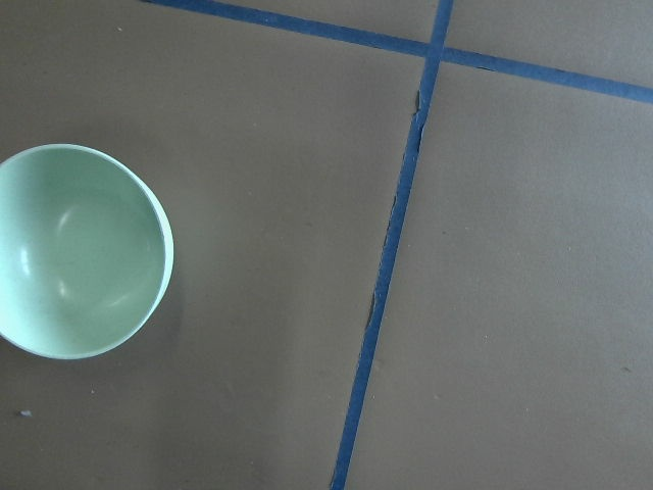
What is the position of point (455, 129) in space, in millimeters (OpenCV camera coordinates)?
(92, -82, 339)

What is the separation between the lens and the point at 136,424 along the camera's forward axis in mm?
358

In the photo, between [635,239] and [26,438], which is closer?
[635,239]

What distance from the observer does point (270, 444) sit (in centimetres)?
35.5

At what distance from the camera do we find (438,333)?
346 millimetres

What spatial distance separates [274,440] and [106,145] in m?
0.25

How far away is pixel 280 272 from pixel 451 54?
7.84 inches

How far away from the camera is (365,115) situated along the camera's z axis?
13.42 inches

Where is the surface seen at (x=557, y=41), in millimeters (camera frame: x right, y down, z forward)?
(163, -143, 333)

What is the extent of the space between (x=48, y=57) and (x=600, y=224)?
42.1cm

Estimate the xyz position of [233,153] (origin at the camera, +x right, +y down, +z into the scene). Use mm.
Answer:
(-69, -66, 346)

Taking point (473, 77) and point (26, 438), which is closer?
point (473, 77)

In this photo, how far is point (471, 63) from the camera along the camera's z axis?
336mm

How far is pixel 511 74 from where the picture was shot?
335 millimetres

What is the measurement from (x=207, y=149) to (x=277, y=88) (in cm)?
6.8

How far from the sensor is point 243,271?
1.148 ft

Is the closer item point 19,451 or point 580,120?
point 580,120

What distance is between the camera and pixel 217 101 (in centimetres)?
34.5

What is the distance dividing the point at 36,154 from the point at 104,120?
0.208 ft

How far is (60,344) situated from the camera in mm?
312
